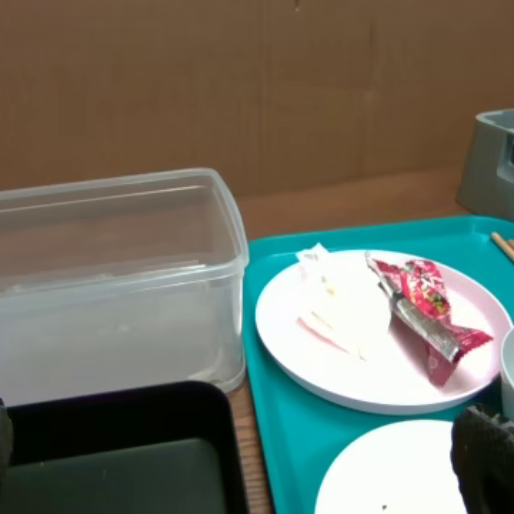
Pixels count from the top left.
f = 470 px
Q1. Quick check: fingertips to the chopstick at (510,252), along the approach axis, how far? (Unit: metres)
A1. 0.332

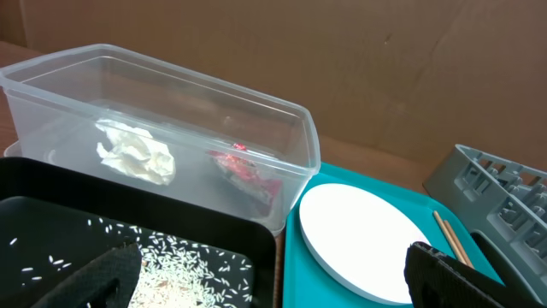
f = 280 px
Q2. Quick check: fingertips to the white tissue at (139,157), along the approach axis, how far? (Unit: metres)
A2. 0.174

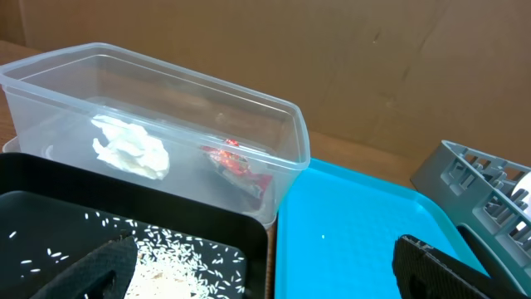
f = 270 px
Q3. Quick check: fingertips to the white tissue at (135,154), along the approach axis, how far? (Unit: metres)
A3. 0.175

